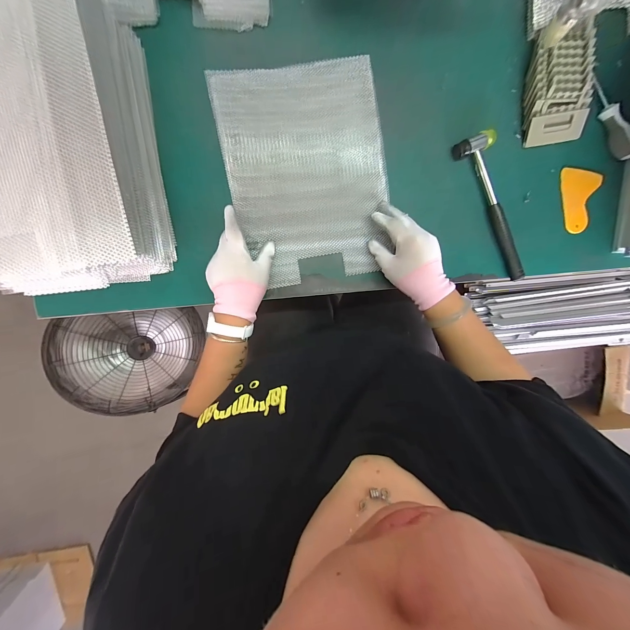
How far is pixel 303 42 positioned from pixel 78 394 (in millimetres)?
1053

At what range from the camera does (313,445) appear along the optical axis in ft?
0.75

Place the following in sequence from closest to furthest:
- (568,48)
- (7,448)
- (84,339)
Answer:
1. (568,48)
2. (84,339)
3. (7,448)

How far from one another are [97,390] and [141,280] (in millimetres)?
657

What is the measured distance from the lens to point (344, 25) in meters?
0.42

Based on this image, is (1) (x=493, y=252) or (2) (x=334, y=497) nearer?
(2) (x=334, y=497)

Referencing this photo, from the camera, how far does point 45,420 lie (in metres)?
1.51

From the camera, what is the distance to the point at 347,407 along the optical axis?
25.1 centimetres

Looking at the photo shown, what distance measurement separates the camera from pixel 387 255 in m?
0.41

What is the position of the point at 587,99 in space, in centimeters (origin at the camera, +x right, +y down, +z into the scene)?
(41.3, -32.7, 40.6)

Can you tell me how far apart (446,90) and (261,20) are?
11.88 inches

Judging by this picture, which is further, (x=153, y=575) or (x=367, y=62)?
(x=367, y=62)

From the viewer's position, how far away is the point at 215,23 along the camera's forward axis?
394 mm

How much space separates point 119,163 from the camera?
0.35 meters

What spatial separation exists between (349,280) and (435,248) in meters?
0.14

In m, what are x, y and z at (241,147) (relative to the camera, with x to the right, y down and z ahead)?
(-0.111, -0.251, 0.402)

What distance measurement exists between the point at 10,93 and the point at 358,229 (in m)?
0.41

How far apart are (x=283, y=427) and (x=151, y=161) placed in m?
0.43

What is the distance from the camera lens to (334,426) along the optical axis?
9.46 inches

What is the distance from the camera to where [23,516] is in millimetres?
1399

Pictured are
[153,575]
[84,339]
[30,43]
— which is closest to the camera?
[153,575]

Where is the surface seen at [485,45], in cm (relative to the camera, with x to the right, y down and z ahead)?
(27.1, -43.0, 42.7)

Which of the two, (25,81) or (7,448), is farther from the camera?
(7,448)
